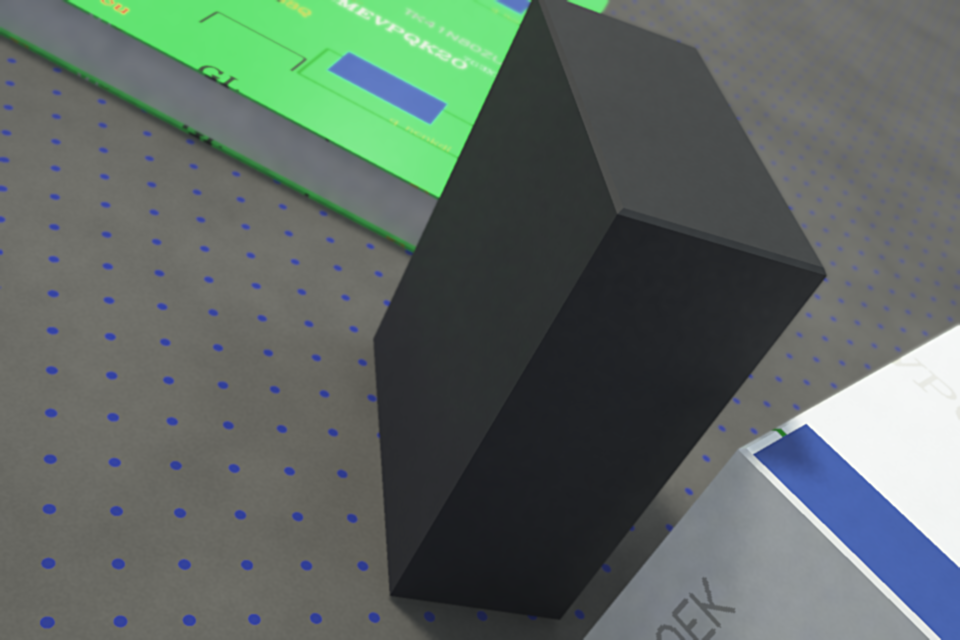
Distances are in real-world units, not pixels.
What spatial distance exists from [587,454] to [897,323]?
251mm

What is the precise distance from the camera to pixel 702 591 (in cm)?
18.7

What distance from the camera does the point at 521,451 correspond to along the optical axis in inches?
7.31

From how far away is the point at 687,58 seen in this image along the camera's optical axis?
0.21 meters

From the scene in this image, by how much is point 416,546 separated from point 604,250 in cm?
7.6

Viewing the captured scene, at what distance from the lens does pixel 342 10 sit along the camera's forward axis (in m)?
0.36

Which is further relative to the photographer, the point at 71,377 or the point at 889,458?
the point at 71,377

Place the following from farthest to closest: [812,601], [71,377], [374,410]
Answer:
[374,410], [71,377], [812,601]

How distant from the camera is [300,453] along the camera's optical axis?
229 mm

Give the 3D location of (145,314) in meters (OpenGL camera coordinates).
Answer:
(-0.077, 0.001, -0.242)

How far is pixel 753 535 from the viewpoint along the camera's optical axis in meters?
0.18

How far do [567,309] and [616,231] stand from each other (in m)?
0.02

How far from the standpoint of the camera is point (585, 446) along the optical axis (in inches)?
7.36

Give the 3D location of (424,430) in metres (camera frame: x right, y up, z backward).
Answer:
(-0.011, -0.022, -0.213)

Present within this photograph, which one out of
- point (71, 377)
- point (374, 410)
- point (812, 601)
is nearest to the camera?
point (812, 601)

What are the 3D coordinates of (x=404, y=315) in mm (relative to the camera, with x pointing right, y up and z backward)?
(-17, 1, -245)

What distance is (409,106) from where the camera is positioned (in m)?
0.32

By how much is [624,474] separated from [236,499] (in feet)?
0.26

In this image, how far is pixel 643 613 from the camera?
19.7cm

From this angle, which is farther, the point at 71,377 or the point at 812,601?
the point at 71,377

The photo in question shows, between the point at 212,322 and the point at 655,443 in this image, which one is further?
the point at 212,322

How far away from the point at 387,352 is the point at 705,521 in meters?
0.10

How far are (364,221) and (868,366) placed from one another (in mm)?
182
